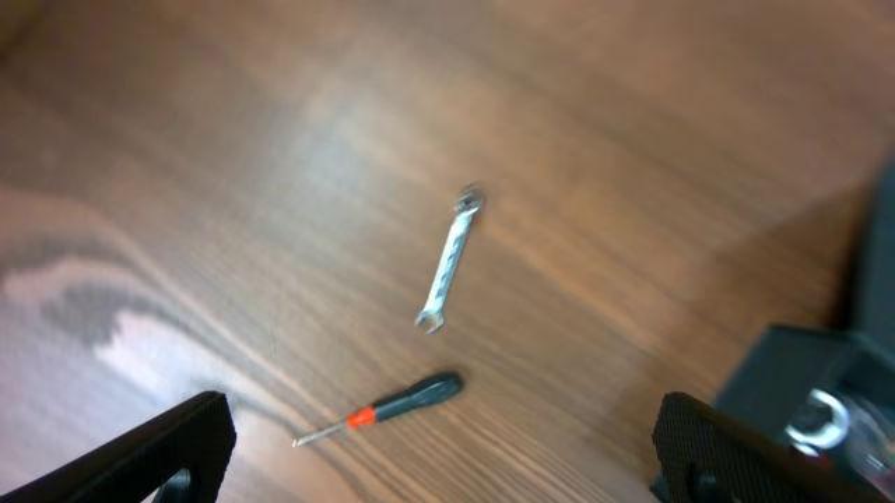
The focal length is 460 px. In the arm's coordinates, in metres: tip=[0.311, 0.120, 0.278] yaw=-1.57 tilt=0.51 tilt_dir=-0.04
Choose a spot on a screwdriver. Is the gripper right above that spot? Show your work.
Screwdriver: at (439, 386)
Where the gripper would land: (439, 311)
Error right in the image ≈ 0.000 m
Error up in the image ≈ -0.058 m
Image right, in the arm's axes = (cos(yaw), sin(yaw)) = (cos(-1.57), sin(-1.57)) = (0.001, -1.000)
Image up, in the arm's axes = (-sin(yaw), cos(yaw)) = (1.000, 0.001)
Move = error right · image right + error up · image up = 0.000 · (0.001, -1.000) + (-0.058) · (1.000, 0.001) = (-0.058, 0.000) m
Target = tip + move = (0.311, 0.120) + (-0.058, 0.000) = (0.253, 0.120) m
Distance to move = √((-0.058)² + 0.000²) = 0.058 m
Lined up (within 0.02 m)? 0.058 ≥ 0.02, so no
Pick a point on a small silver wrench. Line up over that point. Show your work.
Small silver wrench: at (470, 201)
Where the gripper would land: (439, 311)
Error right in the image ≈ 0.025 m
Error up in the image ≈ 0.094 m
Image right, in the arm's axes = (cos(yaw), sin(yaw)) = (cos(-1.57), sin(-1.57)) = (0.001, -1.000)
Image up, in the arm's axes = (-sin(yaw), cos(yaw)) = (1.000, 0.001)
Move = error right · image right + error up · image up = 0.025 · (0.001, -1.000) + 0.094 · (1.000, 0.001) = (0.094, -0.025) m
Target = tip + move = (0.311, 0.120) + (0.094, -0.025) = (0.405, 0.095) m
Distance to move = √(0.094² + (-0.025)²) = 0.097 m
Lined up to begin with (within 0.02 m)? 0.097 ≥ 0.02, so no
